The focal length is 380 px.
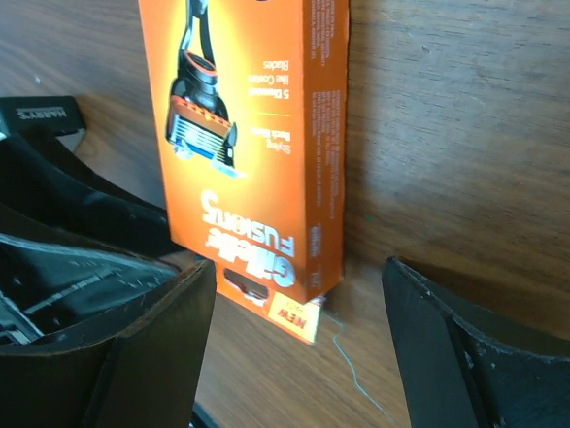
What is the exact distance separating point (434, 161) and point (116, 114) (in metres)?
0.24

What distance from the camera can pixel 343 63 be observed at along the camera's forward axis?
0.14 meters

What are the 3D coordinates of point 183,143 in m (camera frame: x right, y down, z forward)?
(-0.047, -0.033, 0.180)

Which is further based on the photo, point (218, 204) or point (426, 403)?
point (218, 204)

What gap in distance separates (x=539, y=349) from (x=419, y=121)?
8.5 cm

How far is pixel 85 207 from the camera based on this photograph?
0.23 m

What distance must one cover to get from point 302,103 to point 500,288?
9.0 cm

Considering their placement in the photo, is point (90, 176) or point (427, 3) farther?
point (90, 176)

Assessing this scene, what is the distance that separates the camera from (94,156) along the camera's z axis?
329 mm

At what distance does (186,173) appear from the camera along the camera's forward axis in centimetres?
18.5

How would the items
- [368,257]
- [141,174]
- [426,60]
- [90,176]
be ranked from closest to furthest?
1. [426,60]
2. [368,257]
3. [90,176]
4. [141,174]

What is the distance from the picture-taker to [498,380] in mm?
61

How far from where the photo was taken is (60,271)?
0.20 m

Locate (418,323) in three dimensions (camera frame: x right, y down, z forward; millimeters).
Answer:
(37, 30, 104)

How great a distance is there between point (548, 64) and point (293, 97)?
0.241ft

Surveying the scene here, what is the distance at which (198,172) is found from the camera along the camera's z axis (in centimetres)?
17.8

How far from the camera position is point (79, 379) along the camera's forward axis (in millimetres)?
60

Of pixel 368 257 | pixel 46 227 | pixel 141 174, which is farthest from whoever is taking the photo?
pixel 141 174

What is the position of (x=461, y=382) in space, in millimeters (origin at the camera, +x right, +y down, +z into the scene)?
(36, 34, 75)

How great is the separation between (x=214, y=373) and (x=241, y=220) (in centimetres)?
17.3

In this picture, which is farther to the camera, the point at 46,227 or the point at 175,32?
the point at 46,227

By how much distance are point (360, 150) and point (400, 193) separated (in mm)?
22

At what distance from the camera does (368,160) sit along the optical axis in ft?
0.47
